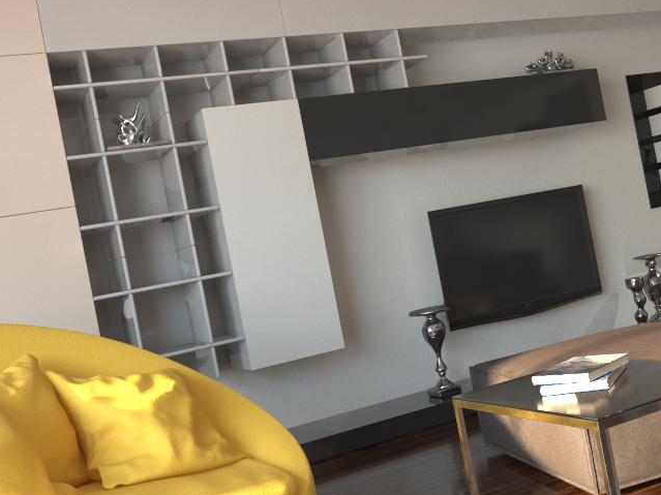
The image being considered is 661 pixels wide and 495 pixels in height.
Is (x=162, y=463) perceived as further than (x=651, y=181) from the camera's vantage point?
No

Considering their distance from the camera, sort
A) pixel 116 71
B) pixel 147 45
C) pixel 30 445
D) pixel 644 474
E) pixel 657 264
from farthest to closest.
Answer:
1. pixel 657 264
2. pixel 116 71
3. pixel 147 45
4. pixel 644 474
5. pixel 30 445

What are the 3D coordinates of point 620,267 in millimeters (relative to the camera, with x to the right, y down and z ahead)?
(1875, 129, 5743)

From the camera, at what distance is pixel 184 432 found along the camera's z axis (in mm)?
2695

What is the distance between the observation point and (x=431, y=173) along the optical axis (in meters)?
5.30

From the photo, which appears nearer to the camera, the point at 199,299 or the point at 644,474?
the point at 644,474

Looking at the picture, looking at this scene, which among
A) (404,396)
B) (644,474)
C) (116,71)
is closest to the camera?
(644,474)

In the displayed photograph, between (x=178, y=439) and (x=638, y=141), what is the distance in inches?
167

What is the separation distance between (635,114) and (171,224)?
315 cm

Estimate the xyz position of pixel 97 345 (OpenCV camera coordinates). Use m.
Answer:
(-0.77, 0.33, 3.14)

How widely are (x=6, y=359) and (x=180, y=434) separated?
652 mm

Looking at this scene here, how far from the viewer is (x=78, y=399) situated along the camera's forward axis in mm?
2719

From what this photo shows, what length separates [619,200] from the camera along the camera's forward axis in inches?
228

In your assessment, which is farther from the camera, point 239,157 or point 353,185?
point 353,185

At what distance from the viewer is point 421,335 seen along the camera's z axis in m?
5.20

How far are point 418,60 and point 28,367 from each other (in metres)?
2.90

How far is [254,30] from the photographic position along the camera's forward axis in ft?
15.0

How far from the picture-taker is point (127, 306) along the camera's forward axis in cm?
436

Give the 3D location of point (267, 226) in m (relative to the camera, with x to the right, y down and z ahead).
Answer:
(-0.30, -0.10, 4.52)

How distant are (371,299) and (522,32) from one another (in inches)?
75.4

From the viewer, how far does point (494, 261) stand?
17.2ft

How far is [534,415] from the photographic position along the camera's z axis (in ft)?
6.40

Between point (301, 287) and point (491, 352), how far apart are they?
4.67ft
